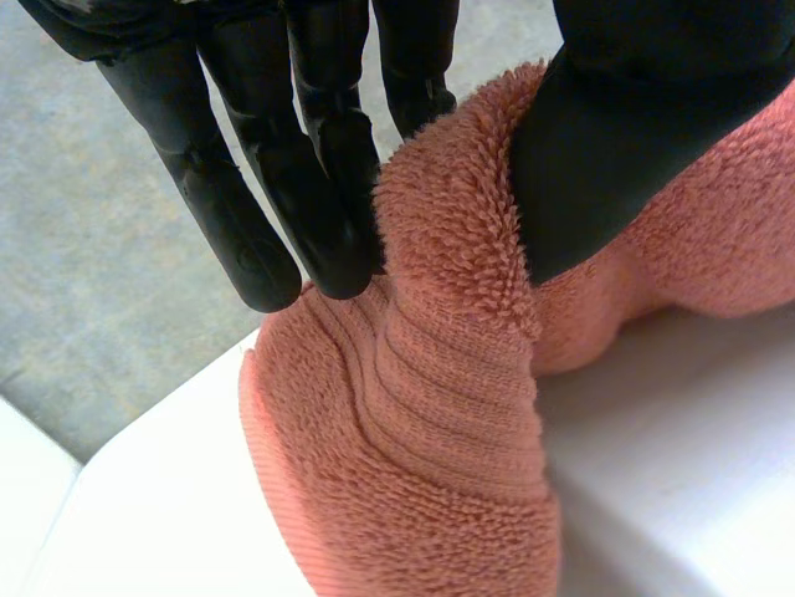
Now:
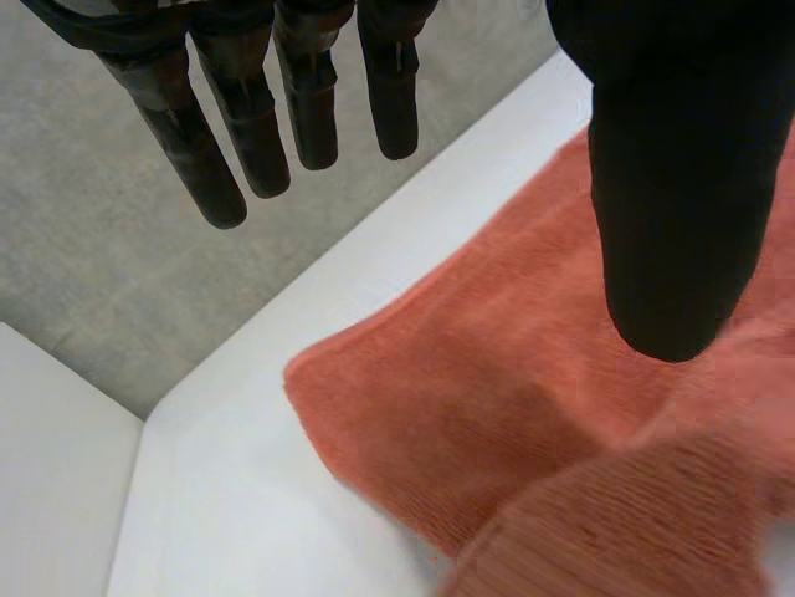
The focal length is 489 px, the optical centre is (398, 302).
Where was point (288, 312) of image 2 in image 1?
[239, 364]
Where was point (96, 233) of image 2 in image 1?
[59, 273]
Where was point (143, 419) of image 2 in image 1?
[83, 463]
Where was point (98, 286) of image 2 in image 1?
[55, 325]
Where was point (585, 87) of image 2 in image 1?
hidden
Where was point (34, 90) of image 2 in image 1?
[16, 137]
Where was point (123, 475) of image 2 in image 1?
[46, 522]
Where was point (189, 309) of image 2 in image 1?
[144, 354]
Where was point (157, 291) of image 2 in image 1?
[113, 334]
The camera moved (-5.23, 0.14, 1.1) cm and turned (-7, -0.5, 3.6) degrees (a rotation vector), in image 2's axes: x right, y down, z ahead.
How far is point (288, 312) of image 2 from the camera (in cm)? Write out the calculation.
In image 1: (239, 364)
Lens distortion: small
Corrected for the turn = (239, 364) rotated by (7, 0.5, -3.6) degrees = (247, 313)
Shift in x = 247 - 288 = -41 px
Pixels from centre = 247 - 398 = -151 px
Depth = (focal length · move right - pixels from centre · move ahead) / shift = (489 · (-5.23) - (-151) · 1.1) / (-41) = (-2557.47 - (-166.1)) / (-41) = -2391.37 / (-41) = 58.3 cm
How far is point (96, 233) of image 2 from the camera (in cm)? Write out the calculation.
In image 1: (59, 273)
Lens distortion: small
Corrected for the turn = (59, 273) rotated by (7, 0.5, -3.6) degrees = (58, 234)
Shift in x = 58 - 96 = -38 px
Pixels from centre = 58 - 398 = -340 px
Depth = (focal length · move right - pixels from centre · move ahead) / shift = (489 · (-5.23) - (-340) · 1.1) / (-38) = (-2557.47 - (-374)) / (-38) = -2183.47 / (-38) = 57.5 cm
